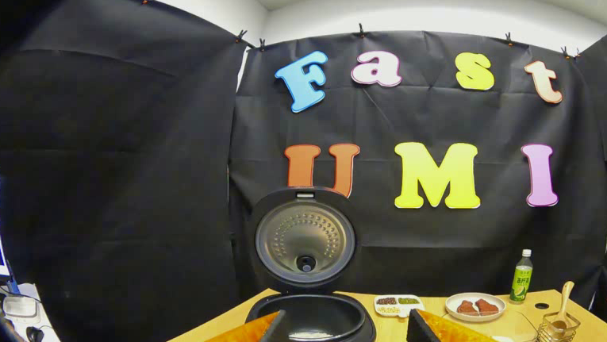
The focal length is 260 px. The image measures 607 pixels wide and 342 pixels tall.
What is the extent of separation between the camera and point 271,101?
1.20m

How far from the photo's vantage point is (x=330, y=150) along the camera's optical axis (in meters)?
1.07

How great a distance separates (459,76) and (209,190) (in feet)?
4.10

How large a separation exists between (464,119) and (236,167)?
103.9cm

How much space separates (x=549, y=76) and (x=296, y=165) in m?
1.38

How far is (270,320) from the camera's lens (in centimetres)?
12.7

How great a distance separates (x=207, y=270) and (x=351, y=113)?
0.99 m

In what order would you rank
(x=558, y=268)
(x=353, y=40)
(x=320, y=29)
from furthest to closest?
(x=320, y=29) → (x=353, y=40) → (x=558, y=268)

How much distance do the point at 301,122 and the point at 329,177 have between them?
0.32m

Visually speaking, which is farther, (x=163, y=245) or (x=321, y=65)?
(x=321, y=65)

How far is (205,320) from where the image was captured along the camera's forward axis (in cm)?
88.5

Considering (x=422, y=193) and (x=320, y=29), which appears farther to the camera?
(x=320, y=29)

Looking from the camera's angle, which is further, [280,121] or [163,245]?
[280,121]

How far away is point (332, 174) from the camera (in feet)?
3.43

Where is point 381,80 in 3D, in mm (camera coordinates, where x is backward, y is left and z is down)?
(-1055, -329, -481)

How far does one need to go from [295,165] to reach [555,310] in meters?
1.19

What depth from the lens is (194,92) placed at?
102.8 centimetres

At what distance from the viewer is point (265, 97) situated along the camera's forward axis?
3.973 ft

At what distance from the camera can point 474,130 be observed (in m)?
0.88

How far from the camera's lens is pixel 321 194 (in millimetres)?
451

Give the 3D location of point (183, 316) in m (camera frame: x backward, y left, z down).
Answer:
(-0.819, 0.555, 0.648)

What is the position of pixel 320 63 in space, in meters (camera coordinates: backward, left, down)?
(-1.169, -0.055, -0.612)

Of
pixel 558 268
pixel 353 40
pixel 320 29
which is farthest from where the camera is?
pixel 320 29
